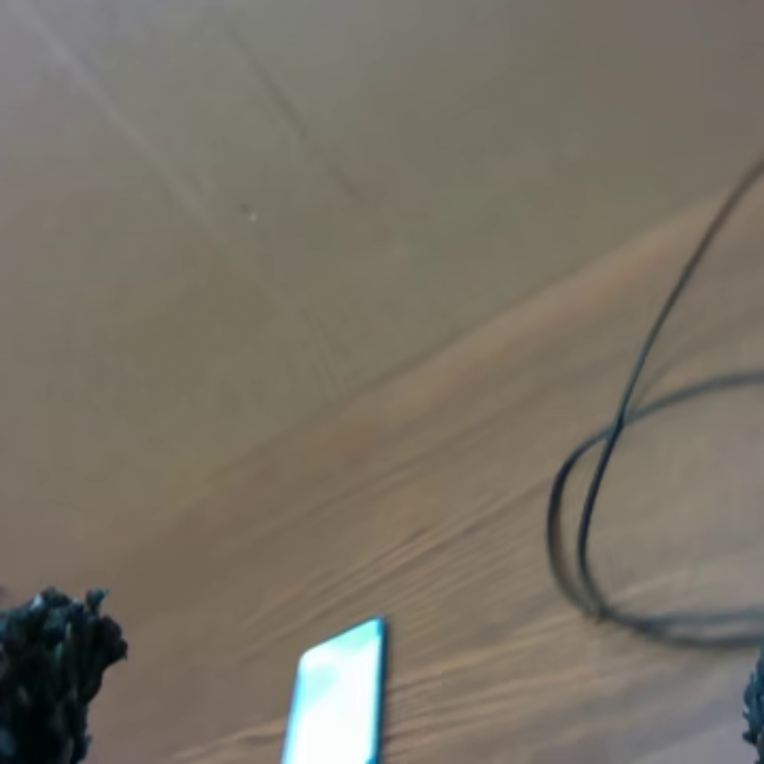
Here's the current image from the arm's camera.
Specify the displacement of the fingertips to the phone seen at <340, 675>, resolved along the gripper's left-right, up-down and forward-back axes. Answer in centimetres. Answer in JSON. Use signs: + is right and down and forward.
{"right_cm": -6.6, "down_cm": 30.4, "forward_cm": 26.7}
